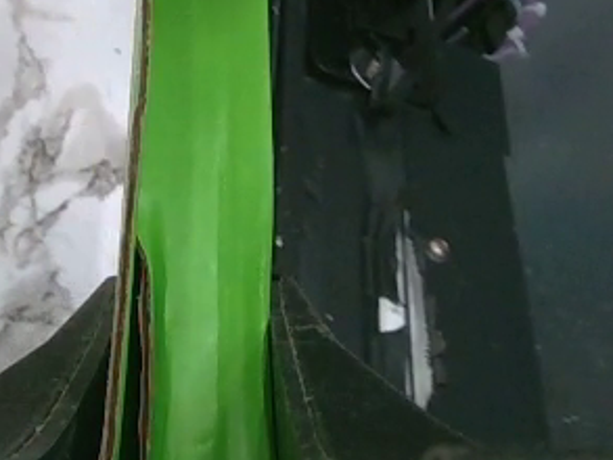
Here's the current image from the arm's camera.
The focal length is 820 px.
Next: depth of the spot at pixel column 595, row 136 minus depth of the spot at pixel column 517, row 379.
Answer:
~113 millimetres
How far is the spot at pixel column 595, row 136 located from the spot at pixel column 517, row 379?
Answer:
~176 millimetres
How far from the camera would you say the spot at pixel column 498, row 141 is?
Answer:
~428 millimetres
